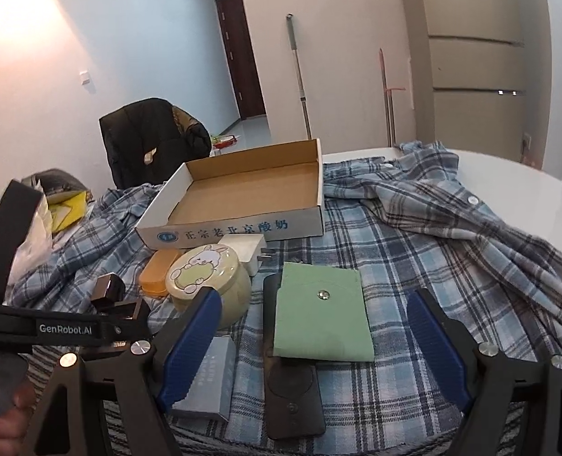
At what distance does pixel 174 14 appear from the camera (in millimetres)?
2441

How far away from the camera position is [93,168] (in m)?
1.72

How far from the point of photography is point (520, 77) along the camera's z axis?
0.82m

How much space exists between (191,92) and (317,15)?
2.18m

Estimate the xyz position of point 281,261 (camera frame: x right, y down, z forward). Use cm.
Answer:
(0.0, 3.4, 28.9)

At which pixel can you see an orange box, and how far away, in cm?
(158, 274), 28.3 cm

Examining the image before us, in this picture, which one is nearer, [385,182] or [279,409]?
[279,409]

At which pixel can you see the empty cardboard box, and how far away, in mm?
[244, 194], 414 mm

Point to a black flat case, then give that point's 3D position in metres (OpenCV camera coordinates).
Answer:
[294, 395], at (0.006, 0.107, 0.157)

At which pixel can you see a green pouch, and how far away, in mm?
(325, 312), 203 mm

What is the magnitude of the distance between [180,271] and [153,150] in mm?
1438

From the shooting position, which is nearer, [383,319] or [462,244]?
[383,319]

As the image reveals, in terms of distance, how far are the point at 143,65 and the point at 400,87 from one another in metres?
2.29

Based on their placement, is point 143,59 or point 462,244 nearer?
point 462,244

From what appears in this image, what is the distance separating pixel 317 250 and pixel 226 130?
406.2 centimetres

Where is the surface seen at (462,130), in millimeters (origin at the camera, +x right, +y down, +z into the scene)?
(859, -464, 1079)

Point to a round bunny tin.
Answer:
(207, 283)

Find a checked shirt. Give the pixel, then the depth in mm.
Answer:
(427, 239), 258 mm

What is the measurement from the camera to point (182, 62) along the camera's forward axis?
9.053 feet

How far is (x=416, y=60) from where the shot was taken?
1.19 metres

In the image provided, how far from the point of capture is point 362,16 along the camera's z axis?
4.037 feet

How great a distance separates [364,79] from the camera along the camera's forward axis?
145.1cm

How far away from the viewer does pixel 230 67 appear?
12.828ft
